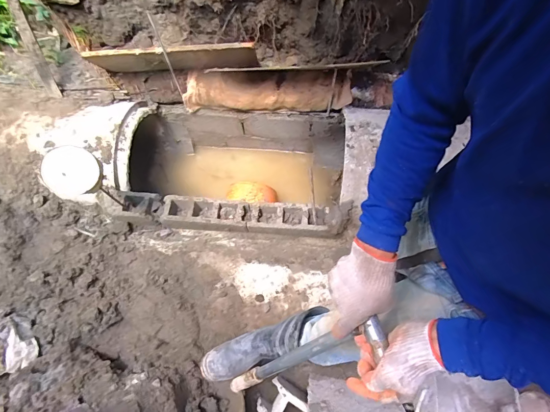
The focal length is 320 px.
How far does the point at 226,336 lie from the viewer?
1.278 metres

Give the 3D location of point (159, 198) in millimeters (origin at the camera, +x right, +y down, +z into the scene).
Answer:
(-526, -34, 1481)

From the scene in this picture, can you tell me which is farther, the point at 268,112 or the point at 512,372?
the point at 268,112

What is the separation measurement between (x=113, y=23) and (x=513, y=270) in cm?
203.8

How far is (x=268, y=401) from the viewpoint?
1153 millimetres

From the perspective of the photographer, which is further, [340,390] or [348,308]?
[340,390]

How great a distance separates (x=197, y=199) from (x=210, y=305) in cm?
46.6

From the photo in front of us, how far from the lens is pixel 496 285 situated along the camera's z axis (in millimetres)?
383

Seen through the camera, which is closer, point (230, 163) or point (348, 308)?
point (348, 308)

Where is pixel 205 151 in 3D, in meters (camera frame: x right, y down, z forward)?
(-0.461, -0.366, 2.161)

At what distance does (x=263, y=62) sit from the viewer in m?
1.821

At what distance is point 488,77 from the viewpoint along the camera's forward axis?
265 mm

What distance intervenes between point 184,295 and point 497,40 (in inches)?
52.63

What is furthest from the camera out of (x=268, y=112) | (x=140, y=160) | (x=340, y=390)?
(x=140, y=160)

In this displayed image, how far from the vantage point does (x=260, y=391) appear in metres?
1.191

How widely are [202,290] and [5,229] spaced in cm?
92.8

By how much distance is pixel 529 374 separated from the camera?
369 millimetres

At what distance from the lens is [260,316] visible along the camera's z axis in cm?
133.1

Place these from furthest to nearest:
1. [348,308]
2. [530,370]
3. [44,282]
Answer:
[44,282]
[348,308]
[530,370]

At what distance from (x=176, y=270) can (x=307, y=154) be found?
1.171 meters

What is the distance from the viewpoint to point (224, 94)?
67.02 inches

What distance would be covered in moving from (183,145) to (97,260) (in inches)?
37.87

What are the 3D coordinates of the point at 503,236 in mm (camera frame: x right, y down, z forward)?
(223, 30, 317)
